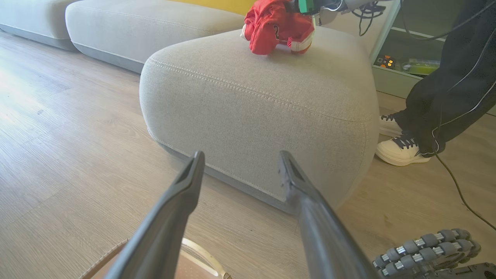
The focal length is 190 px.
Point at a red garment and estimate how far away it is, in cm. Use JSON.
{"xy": [274, 26], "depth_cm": 38.8}
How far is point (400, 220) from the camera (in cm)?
56.9
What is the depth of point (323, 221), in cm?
6.5
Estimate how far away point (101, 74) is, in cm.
105.6
